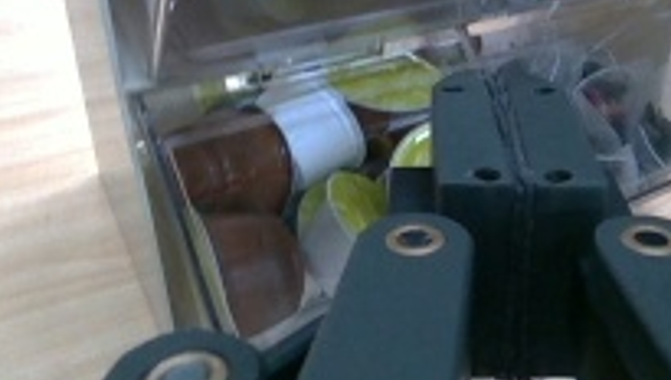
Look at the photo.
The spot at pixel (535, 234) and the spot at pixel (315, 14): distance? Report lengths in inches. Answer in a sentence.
From the spot at pixel (535, 234) to the spot at pixel (315, 14) it is 6.0 inches.
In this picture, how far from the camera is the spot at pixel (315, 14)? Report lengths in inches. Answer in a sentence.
Along the camera's viewing axis, the spot at pixel (315, 14) is 8.7 inches out.
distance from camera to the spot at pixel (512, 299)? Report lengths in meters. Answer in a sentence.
The spot at pixel (512, 299) is at a depth of 0.090 meters.
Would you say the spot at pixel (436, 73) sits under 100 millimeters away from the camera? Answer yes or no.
no
